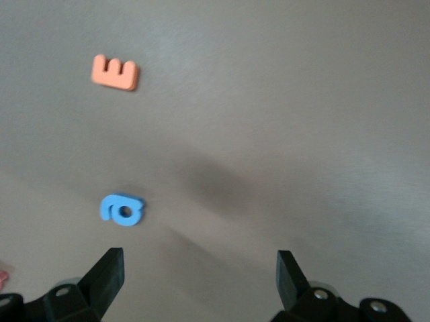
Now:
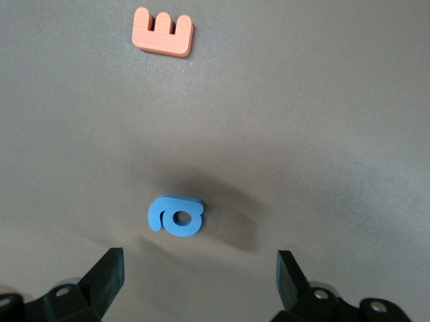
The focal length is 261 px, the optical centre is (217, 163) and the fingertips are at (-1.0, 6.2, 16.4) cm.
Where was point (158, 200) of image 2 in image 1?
[107, 196]
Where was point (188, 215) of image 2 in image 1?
[130, 209]
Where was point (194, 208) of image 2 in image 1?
[134, 204]
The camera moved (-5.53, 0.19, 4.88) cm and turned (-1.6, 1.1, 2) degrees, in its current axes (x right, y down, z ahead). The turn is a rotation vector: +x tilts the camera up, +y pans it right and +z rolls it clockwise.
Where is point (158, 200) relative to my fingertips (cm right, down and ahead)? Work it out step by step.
Match in image 1: (107, 196)
Lens distortion: small
Without the rotation = (107, 196) rotated by (1.6, -1.1, -2) degrees = (103, 193)
Parallax in x = 103 - 158 = -55 px
Pixels from centre = 103 - 217 = -114 px
Depth = (focal length × move right - pixels from centre × move ahead) / parallax = (261 × (-5.53) - (-114) × 4.88) / (-55) = (-1443.33 - (-556.32)) / (-55) = -887.01 / (-55) = 16.1 cm
Right of the camera = (x - centre x) × depth / focal length = (158 - 217) × 16.1 / 261 = -3.6 cm
Down from the camera = (y - centre y) × depth / focal length = (200 - 163) × 16.1 / 261 = 2.3 cm
Offset = (right, down, depth) - fingertips = (-3.6, 2.3, 16.1) - (-1.0, 6.2, 16.4) = (-2.6, -3.9, -0.3) cm
Between the fingers? no
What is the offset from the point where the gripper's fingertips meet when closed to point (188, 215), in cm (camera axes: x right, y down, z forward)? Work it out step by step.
Match in image 1: (130, 209)
Lens distortion: small
Without the rotation = (130, 209) rotated by (1.6, -1.1, -2) degrees = (126, 205)
Parallax in x = 126 - 188 = -62 px
Pixels from centre = 126 - 217 = -91 px
Depth = (focal length × move right - pixels from centre × move ahead) / parallax = (261 × (-5.53) - (-91) × 4.88) / (-62) = (-1443.33 - (-444.08)) / (-62) = -999.25 / (-62) = 16.1 cm
Right of the camera = (x - centre x) × depth / focal length = (188 - 217) × 16.1 / 261 = -1.8 cm
Down from the camera = (y - centre y) × depth / focal length = (215 - 163) × 16.1 / 261 = 3.2 cm
Offset = (right, down, depth) - fingertips = (-1.8, 3.2, 16.1) - (-1.0, 6.2, 16.4) = (-0.8, -3.0, -0.3) cm
Between the fingers? no
